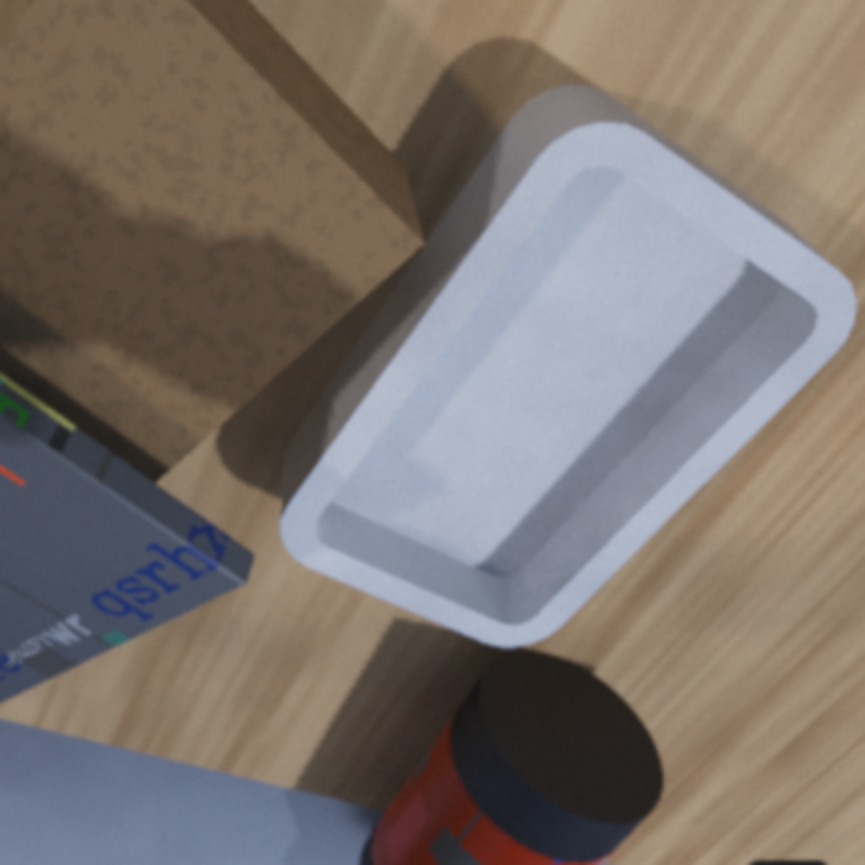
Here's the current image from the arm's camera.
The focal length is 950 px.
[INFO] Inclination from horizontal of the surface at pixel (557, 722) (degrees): 90
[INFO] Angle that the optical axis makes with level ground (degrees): 56
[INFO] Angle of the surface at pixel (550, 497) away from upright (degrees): 90
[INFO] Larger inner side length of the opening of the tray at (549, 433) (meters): 0.09
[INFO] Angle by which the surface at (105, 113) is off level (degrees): 0
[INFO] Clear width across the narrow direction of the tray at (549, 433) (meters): 0.05
